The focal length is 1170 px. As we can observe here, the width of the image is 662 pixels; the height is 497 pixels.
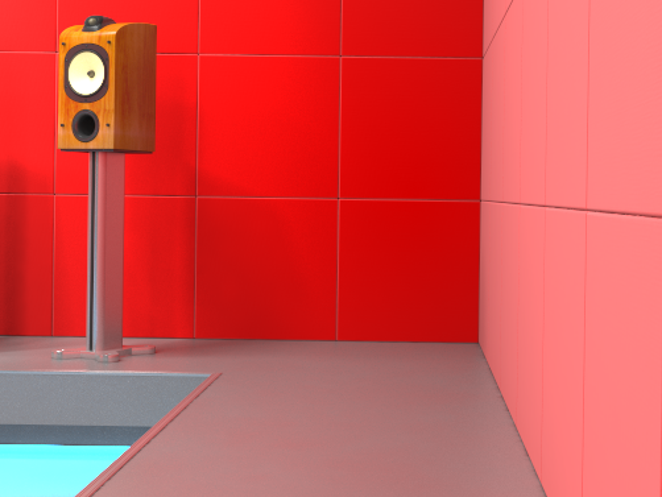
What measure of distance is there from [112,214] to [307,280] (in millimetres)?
771

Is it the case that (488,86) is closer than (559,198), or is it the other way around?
(559,198)

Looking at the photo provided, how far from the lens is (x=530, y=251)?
2.32 m

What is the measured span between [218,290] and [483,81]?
118cm

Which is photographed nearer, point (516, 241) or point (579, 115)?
point (579, 115)

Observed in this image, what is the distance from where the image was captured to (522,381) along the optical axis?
2.46 m

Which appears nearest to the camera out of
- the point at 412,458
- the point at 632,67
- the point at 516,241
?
the point at 632,67

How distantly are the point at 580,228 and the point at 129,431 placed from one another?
7.40 feet

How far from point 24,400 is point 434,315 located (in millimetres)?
1427

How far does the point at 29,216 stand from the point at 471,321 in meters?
1.59

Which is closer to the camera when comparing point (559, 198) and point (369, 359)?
point (559, 198)

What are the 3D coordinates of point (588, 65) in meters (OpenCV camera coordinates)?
(0.35, -0.25, 1.57)

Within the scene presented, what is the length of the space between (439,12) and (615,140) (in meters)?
2.78

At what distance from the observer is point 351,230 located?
410 cm

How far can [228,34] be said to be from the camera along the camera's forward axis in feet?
13.5

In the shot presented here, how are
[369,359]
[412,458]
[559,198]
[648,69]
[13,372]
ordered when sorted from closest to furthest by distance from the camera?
[648,69] < [559,198] < [412,458] < [13,372] < [369,359]

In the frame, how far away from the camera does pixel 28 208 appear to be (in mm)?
4181

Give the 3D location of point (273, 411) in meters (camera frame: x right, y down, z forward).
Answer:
(-0.13, 0.39, 2.80)

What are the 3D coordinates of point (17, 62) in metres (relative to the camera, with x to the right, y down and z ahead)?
(-1.10, -0.66, 4.16)

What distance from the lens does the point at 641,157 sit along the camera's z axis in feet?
3.92

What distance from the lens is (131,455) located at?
7.63ft

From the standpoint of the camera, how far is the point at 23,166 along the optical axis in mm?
4177

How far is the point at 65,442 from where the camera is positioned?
3.61m
